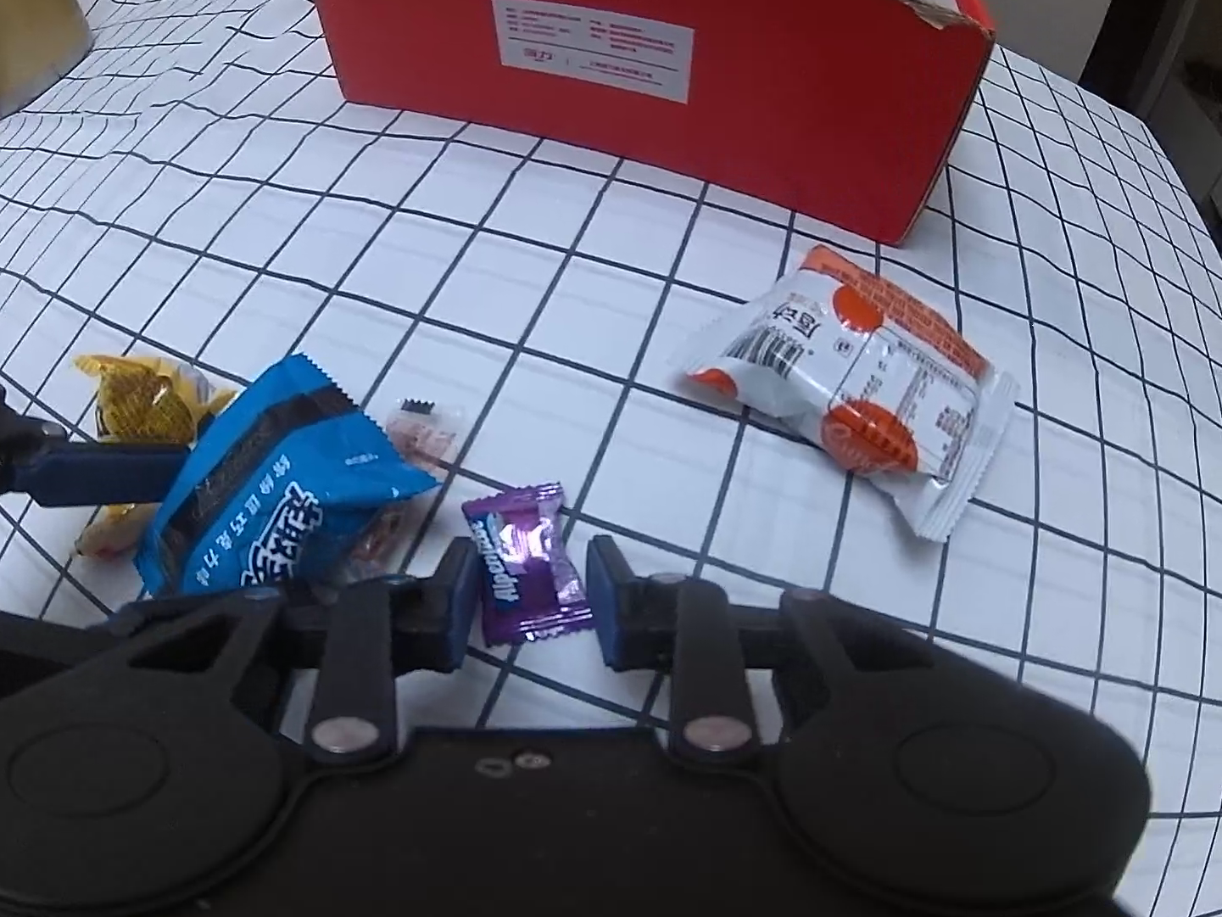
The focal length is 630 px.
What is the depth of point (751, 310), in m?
0.195
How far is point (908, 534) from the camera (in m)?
0.167
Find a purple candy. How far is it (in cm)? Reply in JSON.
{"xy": [532, 562], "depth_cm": 14.6}
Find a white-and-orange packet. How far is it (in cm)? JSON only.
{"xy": [855, 397], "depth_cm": 16.1}
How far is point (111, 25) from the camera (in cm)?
45.0
